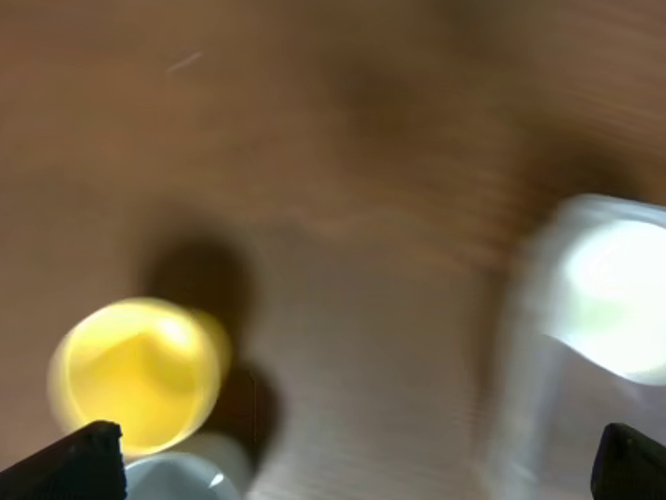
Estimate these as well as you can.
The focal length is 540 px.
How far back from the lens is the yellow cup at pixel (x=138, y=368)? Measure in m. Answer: 0.323 m
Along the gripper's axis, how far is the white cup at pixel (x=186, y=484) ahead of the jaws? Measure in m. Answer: 0.172 m
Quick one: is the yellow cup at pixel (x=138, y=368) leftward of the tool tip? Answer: yep
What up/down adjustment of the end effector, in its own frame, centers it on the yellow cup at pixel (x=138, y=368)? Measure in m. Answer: down 0.128 m
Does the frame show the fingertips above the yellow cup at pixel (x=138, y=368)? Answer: nope
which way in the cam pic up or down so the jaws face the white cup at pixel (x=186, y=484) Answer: down
